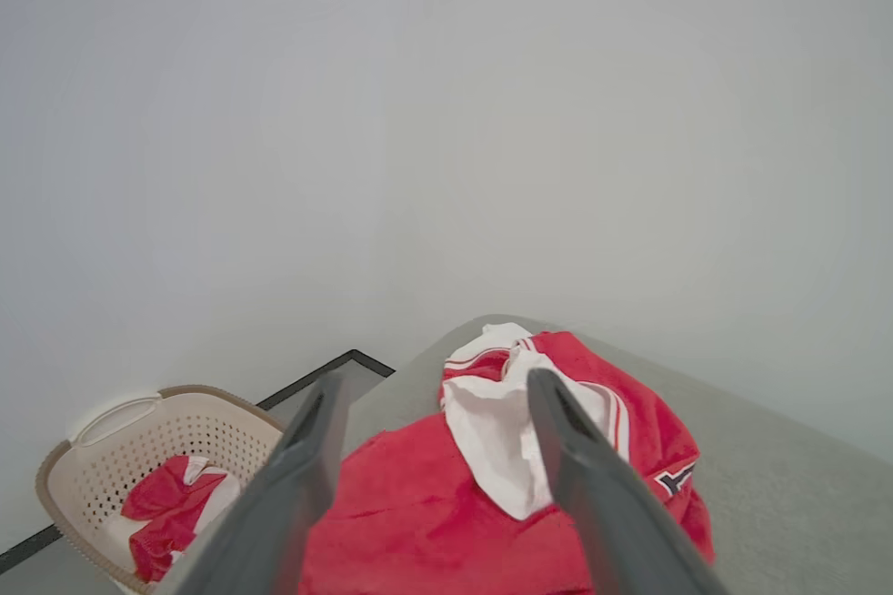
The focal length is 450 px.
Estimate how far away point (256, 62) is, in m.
0.576
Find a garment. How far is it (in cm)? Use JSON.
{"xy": [437, 576], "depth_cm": 24.3}
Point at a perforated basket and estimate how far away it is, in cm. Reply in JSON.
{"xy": [195, 419], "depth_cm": 68.4}
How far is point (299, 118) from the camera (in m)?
0.663
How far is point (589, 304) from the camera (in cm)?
68.0
